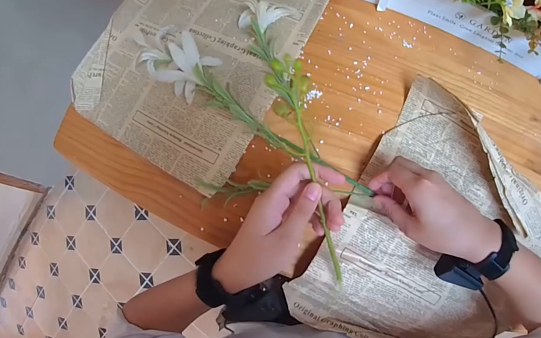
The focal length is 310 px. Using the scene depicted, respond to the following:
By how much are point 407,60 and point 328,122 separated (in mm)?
166

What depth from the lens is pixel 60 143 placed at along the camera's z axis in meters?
0.46

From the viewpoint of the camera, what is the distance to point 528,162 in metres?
0.37

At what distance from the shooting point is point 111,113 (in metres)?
0.45

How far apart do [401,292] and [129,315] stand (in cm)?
36.2

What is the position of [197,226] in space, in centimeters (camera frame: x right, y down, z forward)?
(-9.9, 8.0, 40.6)

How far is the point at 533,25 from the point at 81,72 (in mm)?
738

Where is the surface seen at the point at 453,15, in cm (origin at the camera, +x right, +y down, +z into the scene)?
(29.0, -23.6, 37.8)

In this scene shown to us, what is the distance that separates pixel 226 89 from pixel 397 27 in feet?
0.96

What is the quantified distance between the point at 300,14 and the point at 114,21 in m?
0.34

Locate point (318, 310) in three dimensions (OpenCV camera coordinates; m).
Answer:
(0.069, 0.216, 0.427)

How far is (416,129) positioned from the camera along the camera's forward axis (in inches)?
15.59

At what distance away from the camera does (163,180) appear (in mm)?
410

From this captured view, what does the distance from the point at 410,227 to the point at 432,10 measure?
1.129ft

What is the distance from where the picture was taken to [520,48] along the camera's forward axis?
0.36m

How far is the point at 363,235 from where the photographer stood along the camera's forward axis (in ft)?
1.21

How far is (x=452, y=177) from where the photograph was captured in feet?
1.23

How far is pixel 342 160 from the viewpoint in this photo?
1.329 ft
